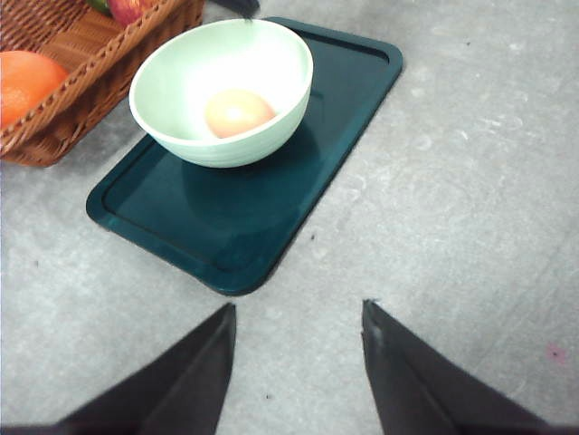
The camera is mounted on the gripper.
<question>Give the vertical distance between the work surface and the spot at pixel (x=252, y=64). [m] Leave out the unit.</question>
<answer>0.034</answer>
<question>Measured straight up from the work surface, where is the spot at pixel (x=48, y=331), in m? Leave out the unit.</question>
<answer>0.000</answer>
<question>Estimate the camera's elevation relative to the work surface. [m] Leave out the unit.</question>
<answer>0.252</answer>
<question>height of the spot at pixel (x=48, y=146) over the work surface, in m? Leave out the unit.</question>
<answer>0.023</answer>
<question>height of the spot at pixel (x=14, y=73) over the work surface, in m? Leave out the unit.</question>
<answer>0.071</answer>
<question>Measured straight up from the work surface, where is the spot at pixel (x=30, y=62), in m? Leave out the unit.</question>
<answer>0.067</answer>
